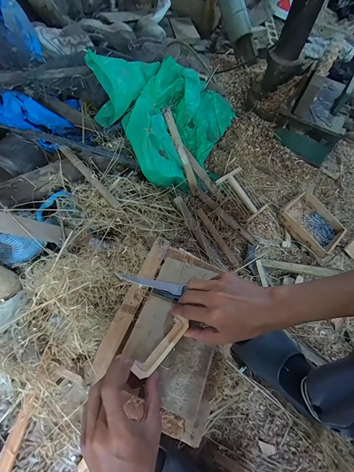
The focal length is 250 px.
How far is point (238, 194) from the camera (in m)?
0.666
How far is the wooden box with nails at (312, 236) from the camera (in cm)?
68.1
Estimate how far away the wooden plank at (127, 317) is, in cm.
42.1
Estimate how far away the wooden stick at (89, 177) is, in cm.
59.5
